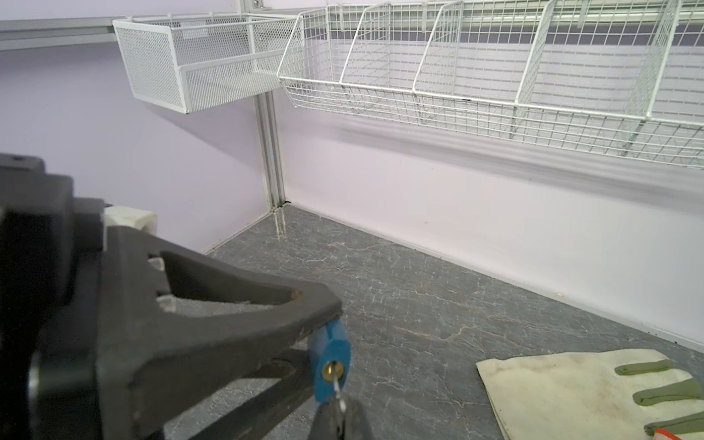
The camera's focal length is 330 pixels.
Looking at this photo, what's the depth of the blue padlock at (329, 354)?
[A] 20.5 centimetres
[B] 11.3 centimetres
[B] 11.3 centimetres

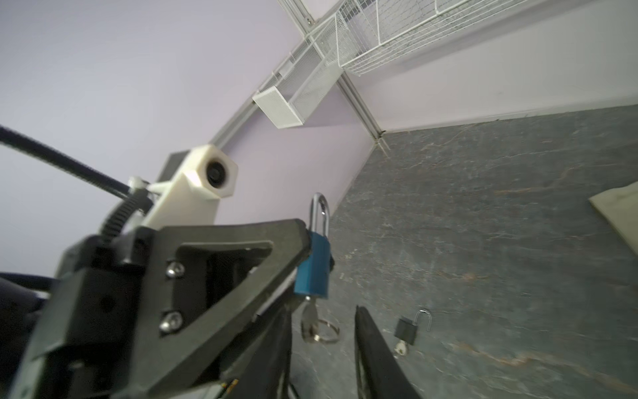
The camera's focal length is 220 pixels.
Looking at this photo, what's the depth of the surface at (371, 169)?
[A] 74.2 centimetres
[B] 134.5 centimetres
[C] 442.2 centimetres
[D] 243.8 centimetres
[A] 74.2 centimetres

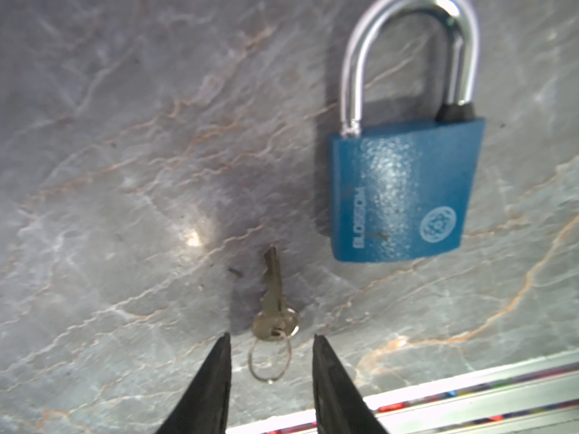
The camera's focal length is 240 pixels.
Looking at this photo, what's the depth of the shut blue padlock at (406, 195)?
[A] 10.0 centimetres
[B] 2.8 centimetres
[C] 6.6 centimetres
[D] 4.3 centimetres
[C] 6.6 centimetres

